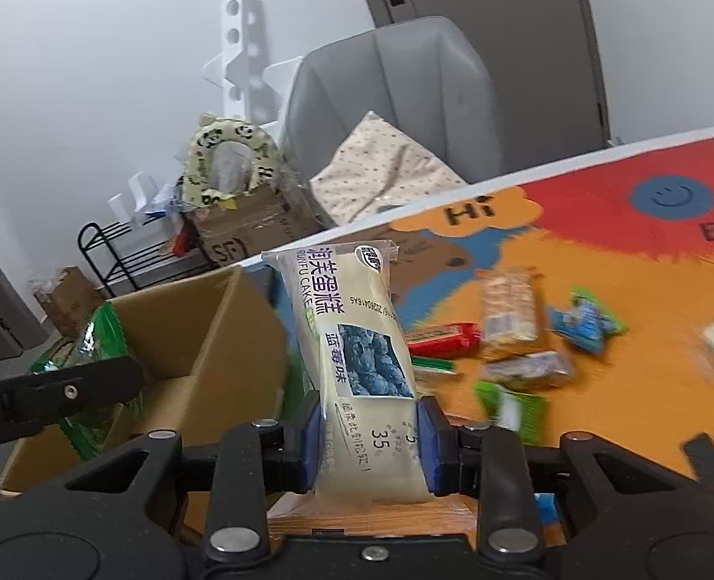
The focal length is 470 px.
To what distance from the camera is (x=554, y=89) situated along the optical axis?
1.72 metres

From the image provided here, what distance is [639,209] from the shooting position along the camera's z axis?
0.39 m

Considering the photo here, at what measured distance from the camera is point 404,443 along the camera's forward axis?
0.12 meters

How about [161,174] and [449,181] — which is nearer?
[449,181]

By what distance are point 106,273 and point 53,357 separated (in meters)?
0.57

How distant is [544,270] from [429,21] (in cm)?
80.0

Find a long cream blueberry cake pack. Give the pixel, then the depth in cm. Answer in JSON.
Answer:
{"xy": [355, 340], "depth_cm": 14.2}

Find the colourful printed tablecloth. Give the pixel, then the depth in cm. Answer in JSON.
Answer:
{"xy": [647, 328], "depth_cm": 28.6}

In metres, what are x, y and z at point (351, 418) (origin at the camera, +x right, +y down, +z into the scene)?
(-0.002, 0.035, 0.125)

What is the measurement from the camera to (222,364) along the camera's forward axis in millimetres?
277

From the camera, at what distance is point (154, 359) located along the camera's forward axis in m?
0.41

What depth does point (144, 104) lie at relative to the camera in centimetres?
178.4

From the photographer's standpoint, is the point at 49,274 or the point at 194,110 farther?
the point at 49,274

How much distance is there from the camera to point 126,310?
37.7 cm

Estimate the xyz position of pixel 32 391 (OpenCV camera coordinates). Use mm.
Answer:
(-102, 32, 121)

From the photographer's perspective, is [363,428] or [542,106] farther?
[542,106]

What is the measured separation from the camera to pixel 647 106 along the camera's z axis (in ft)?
4.38

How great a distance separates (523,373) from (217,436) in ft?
0.61

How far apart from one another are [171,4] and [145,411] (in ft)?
5.85
